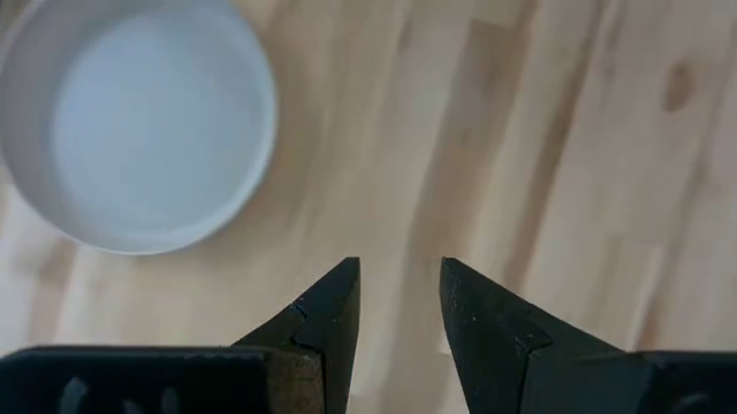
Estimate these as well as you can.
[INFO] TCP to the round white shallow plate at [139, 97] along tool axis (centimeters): 17.3
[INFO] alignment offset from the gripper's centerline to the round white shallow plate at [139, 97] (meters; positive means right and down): -0.172, -0.042
